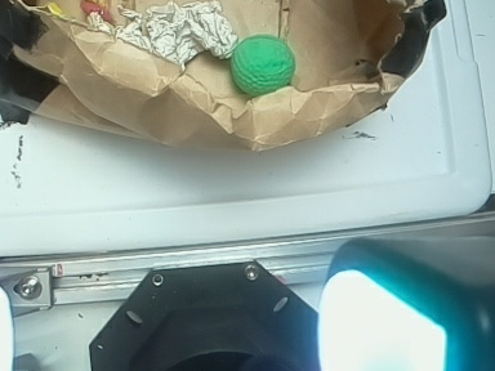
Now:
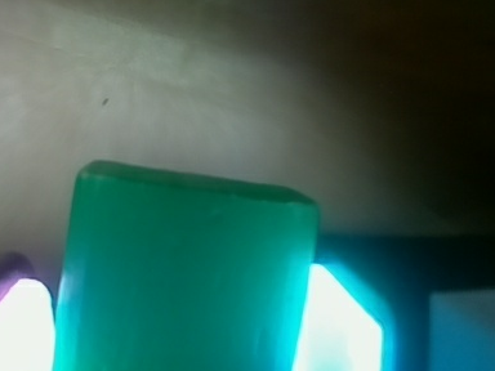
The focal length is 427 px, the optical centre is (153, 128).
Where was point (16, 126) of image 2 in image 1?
out of view
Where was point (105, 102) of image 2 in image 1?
out of view
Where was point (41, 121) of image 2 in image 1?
out of view
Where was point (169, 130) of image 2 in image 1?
out of view
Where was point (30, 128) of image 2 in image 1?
out of view
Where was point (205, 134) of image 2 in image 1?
out of view
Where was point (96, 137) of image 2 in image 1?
out of view
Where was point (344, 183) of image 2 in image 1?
out of view
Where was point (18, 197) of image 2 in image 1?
out of view
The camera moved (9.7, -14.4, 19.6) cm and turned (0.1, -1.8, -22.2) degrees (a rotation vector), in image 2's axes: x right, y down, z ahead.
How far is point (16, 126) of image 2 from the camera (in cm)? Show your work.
In image 1: out of view, so can't triangulate
Depth ≈ 11.5 cm
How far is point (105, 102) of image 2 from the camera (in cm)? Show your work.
In image 1: out of view, so can't triangulate
Depth ≈ 11.4 cm
